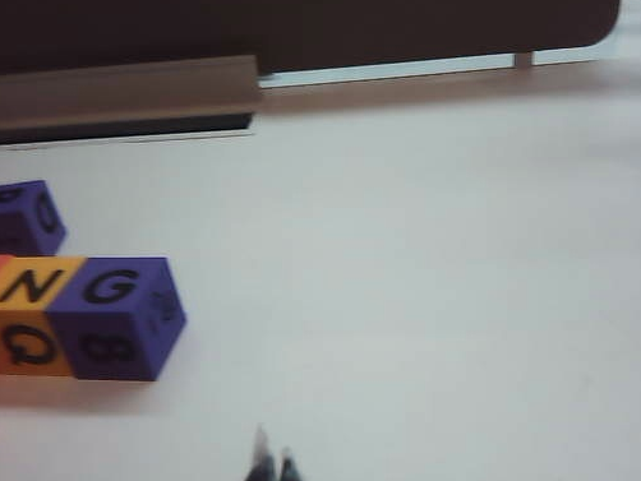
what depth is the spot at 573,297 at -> 348 mm
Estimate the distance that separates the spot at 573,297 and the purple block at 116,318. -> 263 mm
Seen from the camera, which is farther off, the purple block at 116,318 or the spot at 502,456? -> the purple block at 116,318
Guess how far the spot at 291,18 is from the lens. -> 694 mm
